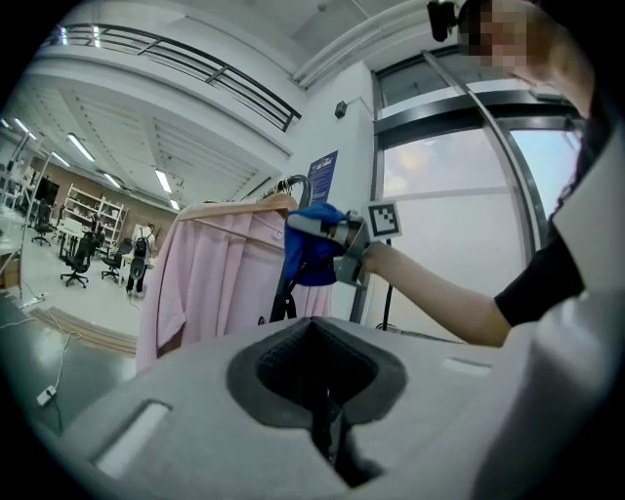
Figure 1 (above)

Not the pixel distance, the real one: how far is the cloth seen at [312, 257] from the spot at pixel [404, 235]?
The cloth seen at [312, 257] and the spot at pixel [404, 235] are 863 mm apart.
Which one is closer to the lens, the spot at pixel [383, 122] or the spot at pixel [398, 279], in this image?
Of the spot at pixel [383, 122] and the spot at pixel [398, 279], the lower depth value goes to the spot at pixel [398, 279].
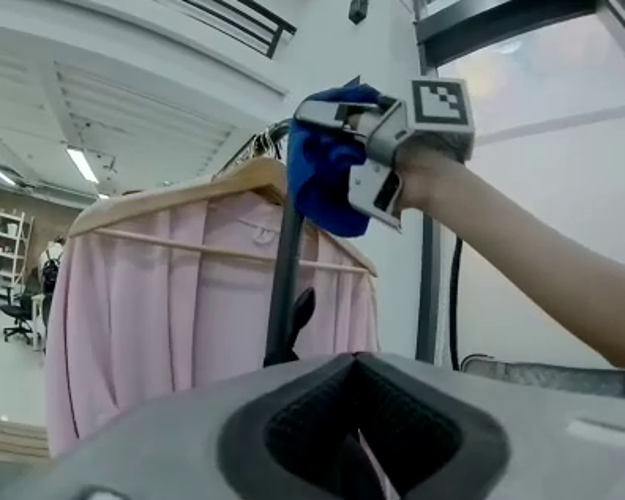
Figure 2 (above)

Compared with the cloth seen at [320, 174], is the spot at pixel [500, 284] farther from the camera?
yes
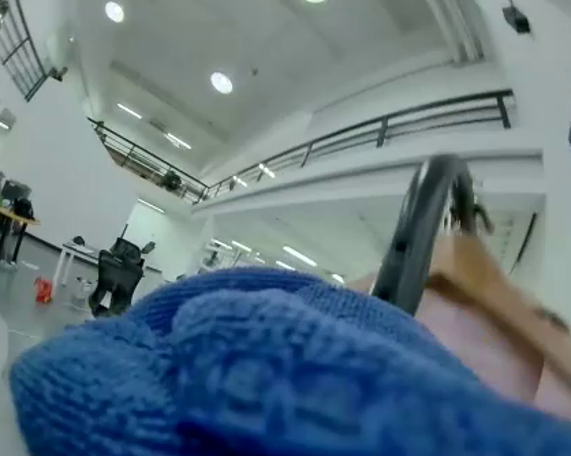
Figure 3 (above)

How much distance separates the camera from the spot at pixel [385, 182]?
The distance between the lens and the spot at pixel [385, 182] is 1684 mm.
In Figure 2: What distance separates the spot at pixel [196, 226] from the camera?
The spot at pixel [196, 226] sits 297 mm from the camera.
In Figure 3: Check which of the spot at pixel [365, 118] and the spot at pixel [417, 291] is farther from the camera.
Between the spot at pixel [365, 118] and the spot at pixel [417, 291], the greater distance from the camera belongs to the spot at pixel [365, 118].
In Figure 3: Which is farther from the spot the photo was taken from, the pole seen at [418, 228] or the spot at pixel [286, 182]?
Given the pole seen at [418, 228] and the spot at pixel [286, 182], the farther one from the lens is the spot at pixel [286, 182].
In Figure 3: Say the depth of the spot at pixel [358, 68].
Along the camera's viewing axis, the spot at pixel [358, 68] is 3092 mm out.
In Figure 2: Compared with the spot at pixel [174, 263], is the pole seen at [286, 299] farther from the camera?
no
